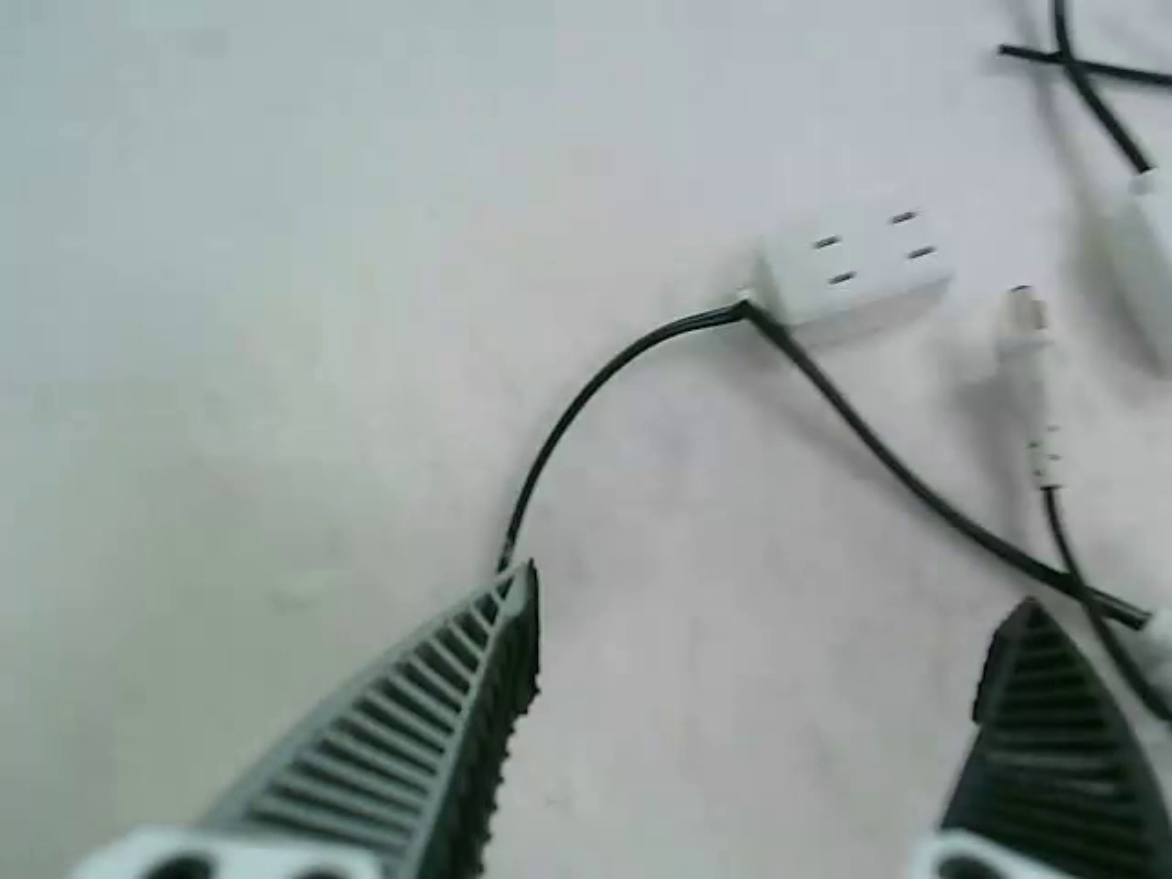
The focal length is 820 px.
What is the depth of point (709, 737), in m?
0.20
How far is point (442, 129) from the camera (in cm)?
27.7
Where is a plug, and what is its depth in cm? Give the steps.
Pixel: (852, 270)
Edges: (829, 210), (868, 329)
Size in pixels = √((868 − 829)² + (329 − 210)²) = 125 px
Real size ≈ 3.5 cm
Depth = focal length × real size ÷ size in pixels = 820 × 3.5 ÷ 125 = 23.0 cm
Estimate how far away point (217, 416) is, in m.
0.25
